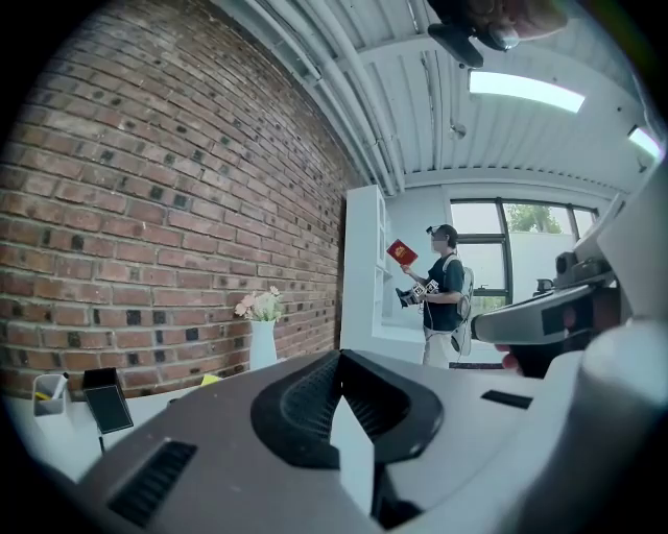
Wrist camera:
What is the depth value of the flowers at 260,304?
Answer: 17.0in
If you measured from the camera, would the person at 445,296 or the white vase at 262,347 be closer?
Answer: the white vase
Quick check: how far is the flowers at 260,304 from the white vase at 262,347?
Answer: 5.5in
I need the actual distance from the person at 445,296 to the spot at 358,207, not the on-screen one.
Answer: 37.2in
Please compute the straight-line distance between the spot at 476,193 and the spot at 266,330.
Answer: 122.7in
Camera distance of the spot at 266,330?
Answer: 17.2in
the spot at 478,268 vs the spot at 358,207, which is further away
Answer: the spot at 478,268
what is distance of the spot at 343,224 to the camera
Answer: 52.6in
